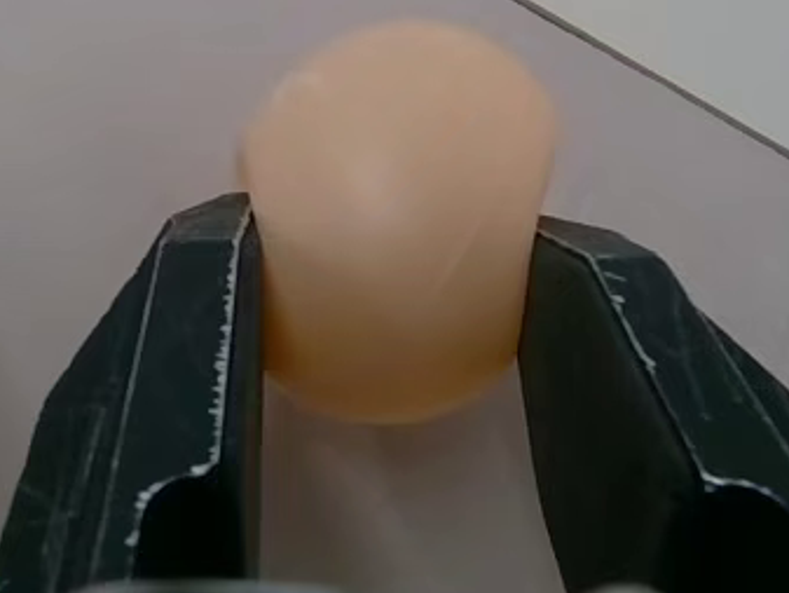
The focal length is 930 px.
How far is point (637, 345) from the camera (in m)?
0.068
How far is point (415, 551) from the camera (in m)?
0.099
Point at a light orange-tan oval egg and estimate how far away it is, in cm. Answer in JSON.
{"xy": [401, 153], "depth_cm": 8.6}
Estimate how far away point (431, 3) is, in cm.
14.9
